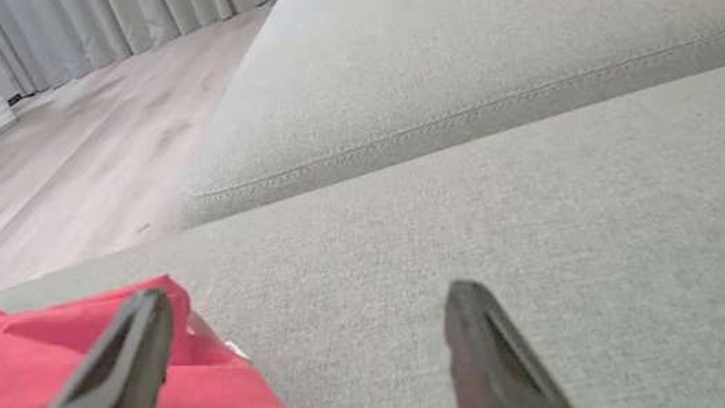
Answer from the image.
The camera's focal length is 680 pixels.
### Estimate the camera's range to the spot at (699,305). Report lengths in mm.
222 mm

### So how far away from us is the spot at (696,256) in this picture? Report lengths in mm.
243 mm

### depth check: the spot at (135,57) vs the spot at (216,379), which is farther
the spot at (135,57)

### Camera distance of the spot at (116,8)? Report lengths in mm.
3704 mm

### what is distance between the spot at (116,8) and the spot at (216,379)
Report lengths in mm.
3903 mm

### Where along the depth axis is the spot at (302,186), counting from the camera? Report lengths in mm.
597 mm

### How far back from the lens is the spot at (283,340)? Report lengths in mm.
275 mm

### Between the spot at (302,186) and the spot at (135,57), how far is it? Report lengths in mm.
3471 mm

